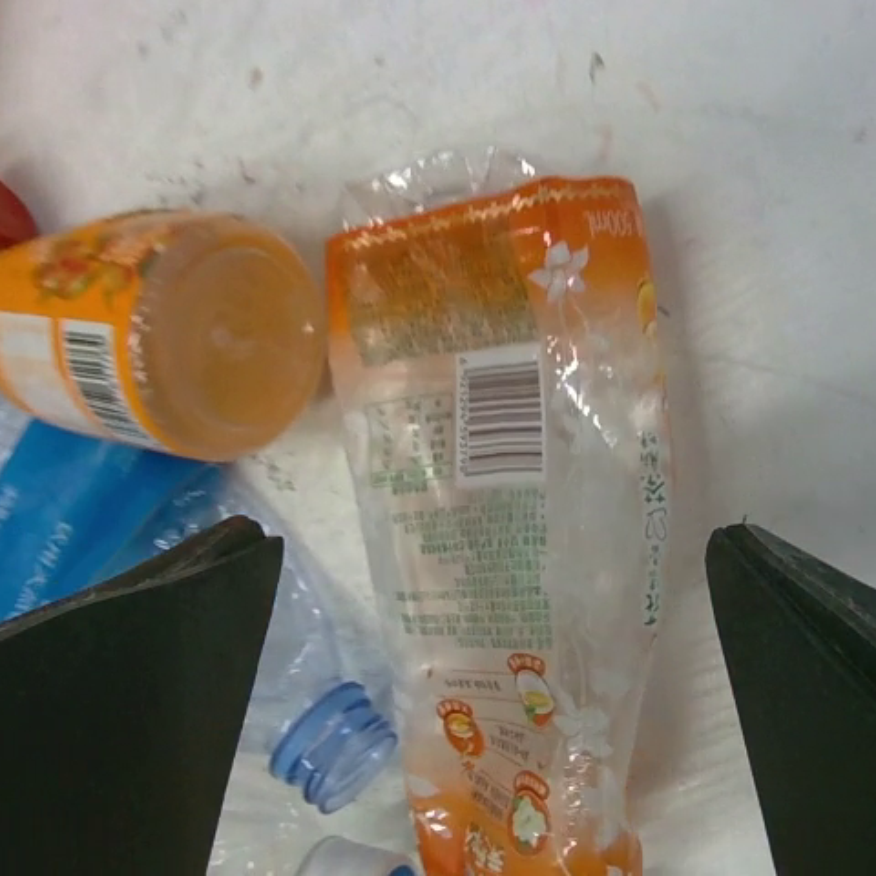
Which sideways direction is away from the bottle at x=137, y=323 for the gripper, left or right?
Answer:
Right
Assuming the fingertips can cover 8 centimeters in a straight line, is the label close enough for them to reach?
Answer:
No
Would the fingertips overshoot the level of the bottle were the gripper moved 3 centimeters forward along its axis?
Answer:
No
